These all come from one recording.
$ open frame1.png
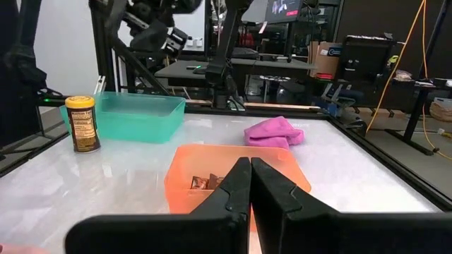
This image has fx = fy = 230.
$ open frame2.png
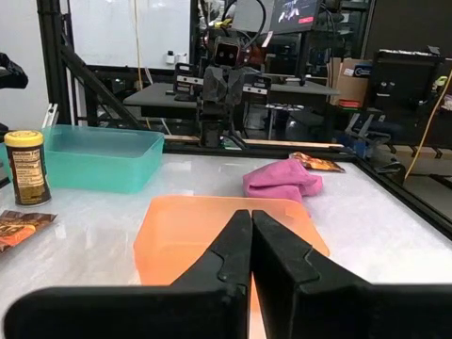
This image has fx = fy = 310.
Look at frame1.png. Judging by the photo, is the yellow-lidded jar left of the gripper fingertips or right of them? left
